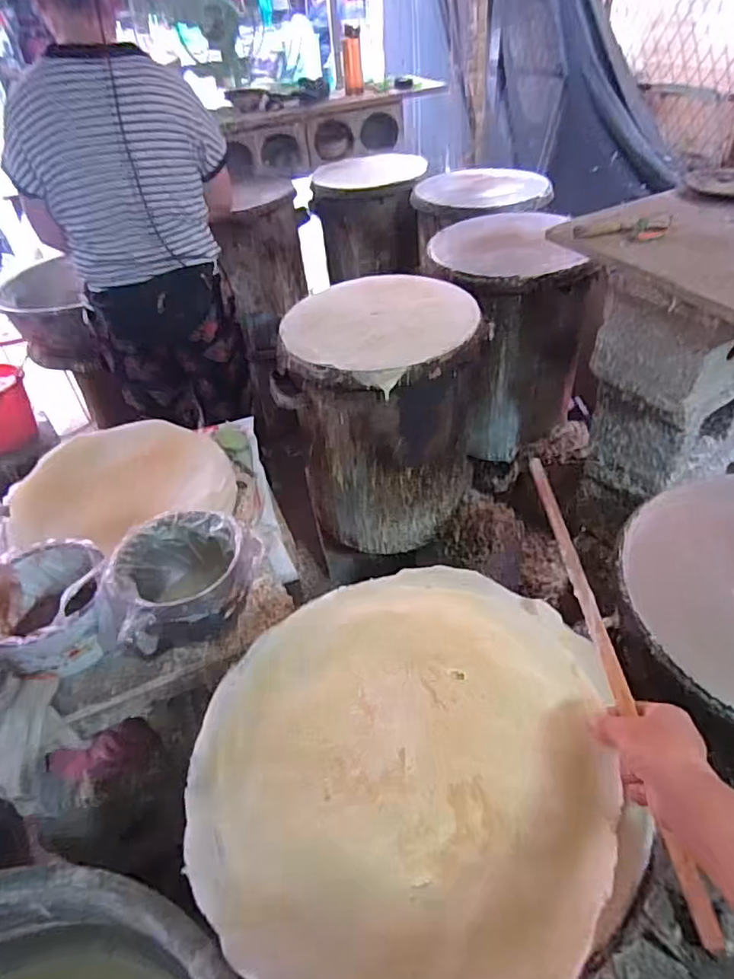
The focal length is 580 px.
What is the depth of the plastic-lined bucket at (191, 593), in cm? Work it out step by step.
Edges: (101, 584), (252, 584)
Physical size ≈ 17.9 cm
Apparent size = 252 - 101 = 151 px
Distance = focal length × physical size / apparent size = 580 × 17.9 / 151 = 68.8 cm
